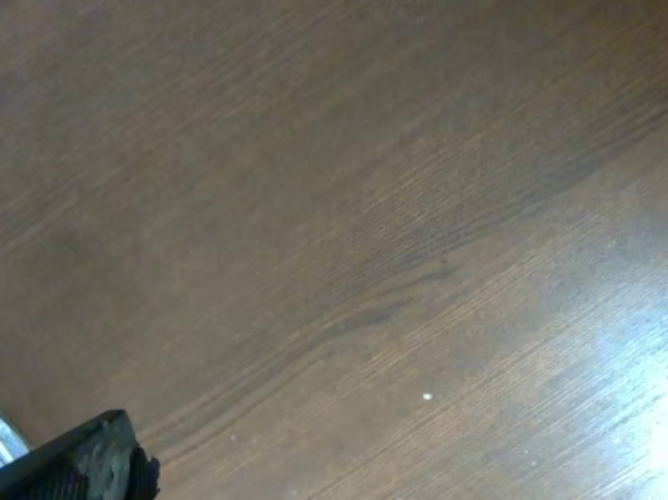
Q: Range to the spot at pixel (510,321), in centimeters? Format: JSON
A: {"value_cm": 37.6}
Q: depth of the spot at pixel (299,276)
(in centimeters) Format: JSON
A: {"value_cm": 39.2}
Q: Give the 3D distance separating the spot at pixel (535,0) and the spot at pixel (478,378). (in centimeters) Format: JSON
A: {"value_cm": 25.3}
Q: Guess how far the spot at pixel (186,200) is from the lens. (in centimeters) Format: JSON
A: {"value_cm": 39.8}
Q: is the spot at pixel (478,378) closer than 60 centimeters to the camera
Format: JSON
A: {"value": true}
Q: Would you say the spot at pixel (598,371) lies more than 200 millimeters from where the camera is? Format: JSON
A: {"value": true}
